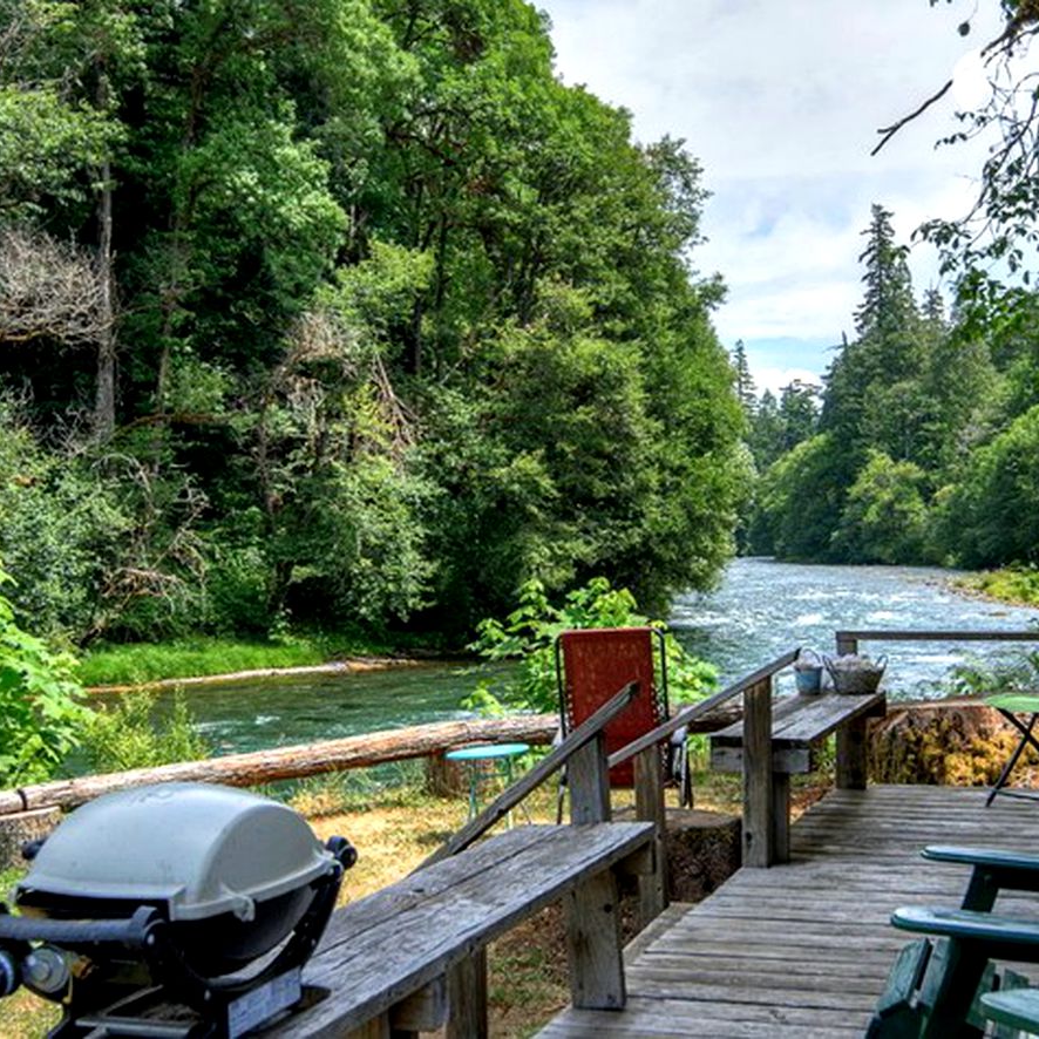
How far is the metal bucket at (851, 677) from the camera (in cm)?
559.4
